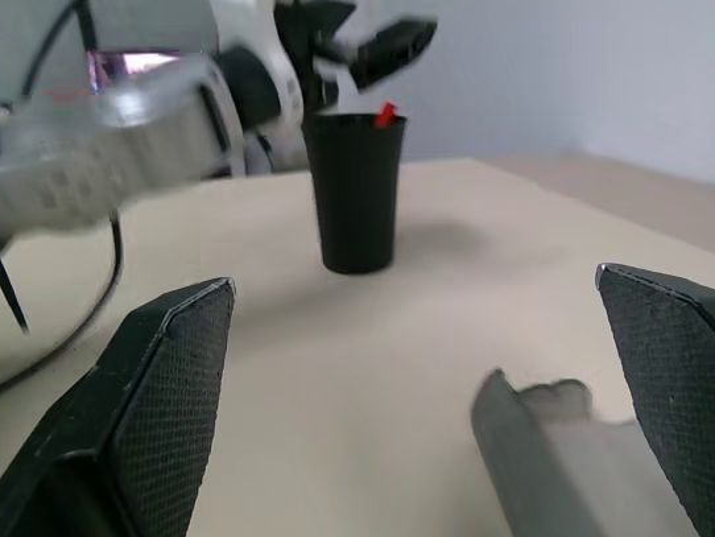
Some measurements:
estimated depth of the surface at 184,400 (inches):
3
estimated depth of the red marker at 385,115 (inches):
15
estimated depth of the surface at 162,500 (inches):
3
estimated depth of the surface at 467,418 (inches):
10
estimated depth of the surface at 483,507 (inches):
8
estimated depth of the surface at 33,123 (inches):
10
